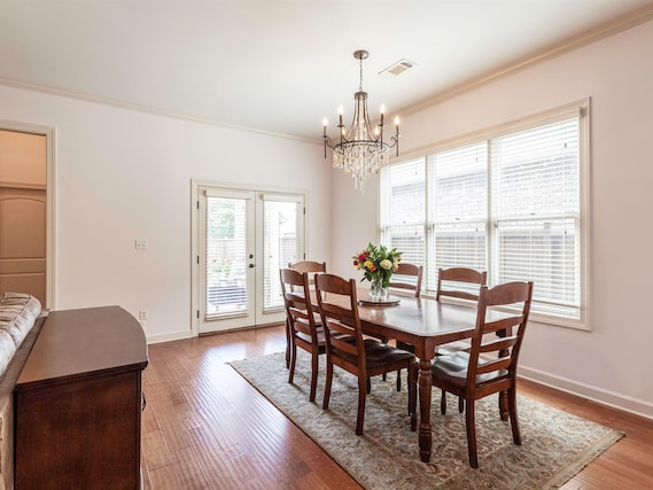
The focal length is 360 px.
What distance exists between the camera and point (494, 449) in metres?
2.04

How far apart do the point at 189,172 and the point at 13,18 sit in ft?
6.98

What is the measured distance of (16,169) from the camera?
493 cm

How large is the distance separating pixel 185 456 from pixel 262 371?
130 centimetres

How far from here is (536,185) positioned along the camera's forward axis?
3.07 m

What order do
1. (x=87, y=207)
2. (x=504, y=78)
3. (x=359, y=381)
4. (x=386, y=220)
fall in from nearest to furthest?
(x=359, y=381)
(x=504, y=78)
(x=87, y=207)
(x=386, y=220)

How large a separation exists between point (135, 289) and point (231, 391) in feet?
6.68

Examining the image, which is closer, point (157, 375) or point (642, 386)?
point (642, 386)

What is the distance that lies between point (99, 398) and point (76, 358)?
0.69 ft

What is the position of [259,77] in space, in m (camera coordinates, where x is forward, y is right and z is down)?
(3.53, -0.64, -1.63)

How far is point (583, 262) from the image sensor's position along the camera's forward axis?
2751mm

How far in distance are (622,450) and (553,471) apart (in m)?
0.56

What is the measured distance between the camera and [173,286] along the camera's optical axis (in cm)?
450

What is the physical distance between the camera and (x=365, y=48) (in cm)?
296

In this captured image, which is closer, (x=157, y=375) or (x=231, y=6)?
(x=231, y=6)

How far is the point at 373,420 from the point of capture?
2405 millimetres

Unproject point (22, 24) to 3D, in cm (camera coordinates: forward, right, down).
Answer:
(272, -221, -161)

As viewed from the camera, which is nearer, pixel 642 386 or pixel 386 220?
pixel 642 386

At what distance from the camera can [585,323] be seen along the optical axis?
2729mm

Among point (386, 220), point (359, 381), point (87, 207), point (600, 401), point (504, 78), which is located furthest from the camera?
point (386, 220)

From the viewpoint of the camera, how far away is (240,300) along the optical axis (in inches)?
196

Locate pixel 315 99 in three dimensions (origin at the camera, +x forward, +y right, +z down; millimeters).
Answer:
(4031, -121, -1624)

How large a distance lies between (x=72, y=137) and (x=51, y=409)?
3.68 metres
